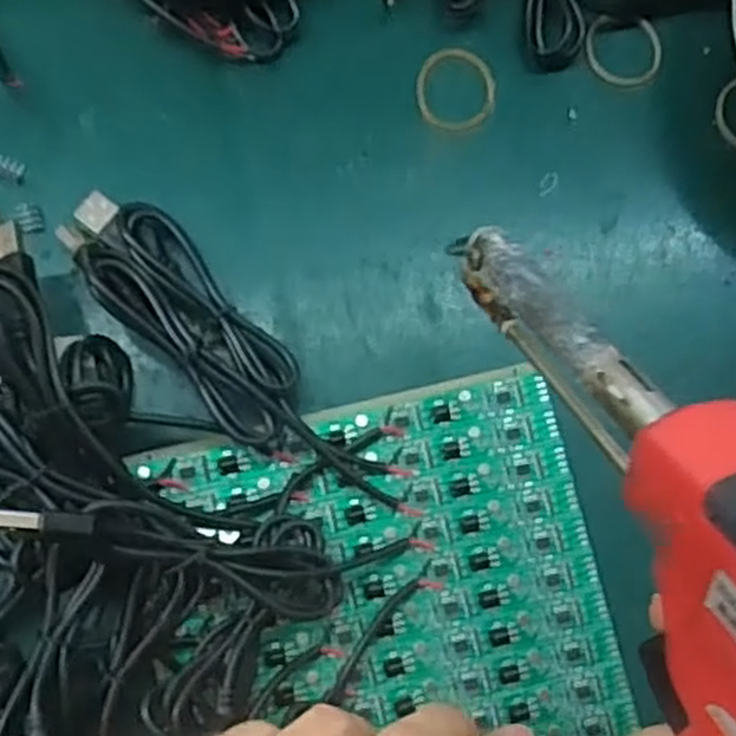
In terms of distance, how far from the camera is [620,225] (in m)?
0.34

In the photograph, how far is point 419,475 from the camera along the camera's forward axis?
31.6 cm

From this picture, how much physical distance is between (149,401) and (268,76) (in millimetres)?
126

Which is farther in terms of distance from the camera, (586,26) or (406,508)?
(586,26)

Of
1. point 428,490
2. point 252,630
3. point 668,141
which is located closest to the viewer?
point 252,630

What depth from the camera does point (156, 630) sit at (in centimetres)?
28.4

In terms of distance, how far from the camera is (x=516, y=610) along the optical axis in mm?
306

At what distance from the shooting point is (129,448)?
315 mm

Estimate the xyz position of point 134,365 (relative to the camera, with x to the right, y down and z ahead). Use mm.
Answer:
(-79, 1, 322)

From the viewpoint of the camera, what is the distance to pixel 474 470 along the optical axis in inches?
12.45

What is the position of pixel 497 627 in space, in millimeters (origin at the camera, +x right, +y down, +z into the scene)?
(45, 91, 304)

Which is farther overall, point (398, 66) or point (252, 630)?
point (398, 66)

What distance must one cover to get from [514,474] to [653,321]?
79 millimetres

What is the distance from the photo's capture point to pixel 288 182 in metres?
0.34

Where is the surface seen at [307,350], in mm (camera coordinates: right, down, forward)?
(-20, -5, 326)

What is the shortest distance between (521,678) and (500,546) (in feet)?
0.15

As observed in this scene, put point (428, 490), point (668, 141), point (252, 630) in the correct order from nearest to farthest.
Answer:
point (252, 630) < point (428, 490) < point (668, 141)

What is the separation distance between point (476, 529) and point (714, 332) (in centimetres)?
11.8

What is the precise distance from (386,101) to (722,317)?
14.9cm

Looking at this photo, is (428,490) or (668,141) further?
(668,141)

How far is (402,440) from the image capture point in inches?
12.54

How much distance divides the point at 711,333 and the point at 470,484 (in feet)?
0.36

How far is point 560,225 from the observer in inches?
13.41
